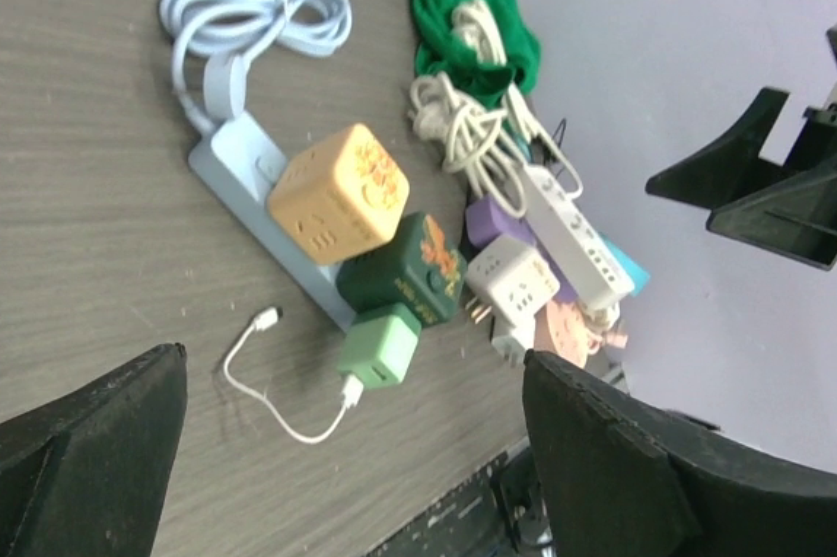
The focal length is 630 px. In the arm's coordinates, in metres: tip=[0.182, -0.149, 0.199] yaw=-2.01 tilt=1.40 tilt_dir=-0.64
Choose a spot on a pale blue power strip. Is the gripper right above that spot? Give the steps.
Pale blue power strip: pixel (241, 178)
Where the gripper would land: (13, 443)
Offset right in the picture ≈ 0.079 m
Offset up in the picture ≈ 0.157 m
Picture right, in the arm's axes = (cos(yaw), sin(yaw)) = (cos(-2.01), sin(-2.01)) = (-0.425, -0.905)
Picture up, in the arm's axes = (-sin(yaw), cos(yaw)) = (0.905, -0.425)
Move = offset right × picture right + offset up × picture up = 0.079 × (-0.425, -0.905) + 0.157 × (0.905, -0.425) = (0.109, -0.138) m
Goal = tip + move = (0.182, -0.149) + (0.109, -0.138) = (0.291, -0.287) m
Length of the move = √(0.109² + (-0.138)²) = 0.176 m
Lined up (within 0.02 m)? 0.176 ≥ 0.02, so no
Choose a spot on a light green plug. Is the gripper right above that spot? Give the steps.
Light green plug: pixel (382, 337)
Where the gripper would land: (13, 443)
Offset right in the picture ≈ 0.163 m
Offset up in the picture ≈ 0.076 m
Picture right, in the arm's axes = (cos(yaw), sin(yaw)) = (cos(-2.01), sin(-2.01)) = (-0.425, -0.905)
Picture up, in the arm's axes = (-sin(yaw), cos(yaw)) = (0.905, -0.425)
Move = offset right × picture right + offset up × picture up = 0.163 × (-0.425, -0.905) + 0.076 × (0.905, -0.425) = (0.000, -0.180) m
Goal = tip + move = (0.182, -0.149) + (0.000, -0.180) = (0.182, -0.329) m
Length of the move = √(0.000² + (-0.180)²) = 0.180 m
Lined up (within 0.02 m)? 0.180 ≥ 0.02, so no
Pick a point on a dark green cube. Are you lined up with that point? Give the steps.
Dark green cube: pixel (411, 271)
Where the gripper would land: (13, 443)
Offset right in the picture ≈ 0.165 m
Offset up in the picture ≈ 0.112 m
Picture right, in the arm's axes = (cos(yaw), sin(yaw)) = (cos(-2.01), sin(-2.01)) = (-0.425, -0.905)
Picture up, in the arm's axes = (-sin(yaw), cos(yaw)) = (0.905, -0.425)
Move = offset right × picture right + offset up × picture up = 0.165 × (-0.425, -0.905) + 0.112 × (0.905, -0.425) = (0.031, -0.197) m
Goal = tip + move = (0.182, -0.149) + (0.031, -0.197) = (0.213, -0.346) m
Length of the move = √(0.031² + (-0.197)²) = 0.199 m
Lined up (within 0.02 m)? 0.199 ≥ 0.02, so no
